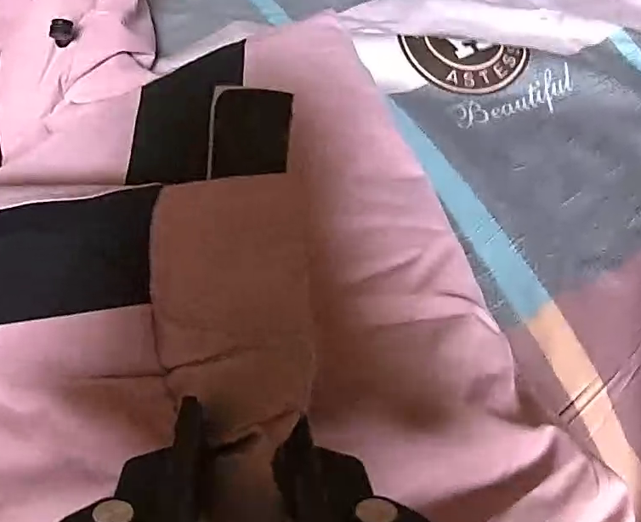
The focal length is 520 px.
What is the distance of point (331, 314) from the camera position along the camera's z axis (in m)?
0.157

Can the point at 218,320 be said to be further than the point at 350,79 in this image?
No

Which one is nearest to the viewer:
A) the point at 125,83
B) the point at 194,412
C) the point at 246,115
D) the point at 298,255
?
the point at 194,412

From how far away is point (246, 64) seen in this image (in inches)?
8.58

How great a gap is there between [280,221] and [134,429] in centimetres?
7.3

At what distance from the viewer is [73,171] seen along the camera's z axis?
19.6 cm

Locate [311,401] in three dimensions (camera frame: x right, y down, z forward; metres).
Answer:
(-0.002, 0.038, 0.138)

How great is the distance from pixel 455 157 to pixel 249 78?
0.363 feet

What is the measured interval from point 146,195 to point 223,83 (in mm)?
77

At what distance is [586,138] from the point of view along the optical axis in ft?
0.847

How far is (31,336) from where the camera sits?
13.3cm

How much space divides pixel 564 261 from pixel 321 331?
4.95 inches

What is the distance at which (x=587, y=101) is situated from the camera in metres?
0.274

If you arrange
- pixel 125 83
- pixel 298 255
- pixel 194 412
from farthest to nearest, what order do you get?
pixel 125 83
pixel 298 255
pixel 194 412

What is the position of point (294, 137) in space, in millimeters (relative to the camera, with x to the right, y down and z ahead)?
(-9, -47, 197)

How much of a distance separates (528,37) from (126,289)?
1.008ft

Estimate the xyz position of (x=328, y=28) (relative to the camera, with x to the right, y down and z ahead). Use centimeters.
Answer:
(0.7, -11.4, 23.9)

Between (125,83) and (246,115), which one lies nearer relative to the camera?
(246,115)

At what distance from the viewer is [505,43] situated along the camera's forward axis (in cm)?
30.7

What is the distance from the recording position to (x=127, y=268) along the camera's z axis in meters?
0.143

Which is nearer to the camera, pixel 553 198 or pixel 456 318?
pixel 456 318

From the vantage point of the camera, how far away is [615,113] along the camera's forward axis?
0.878 ft
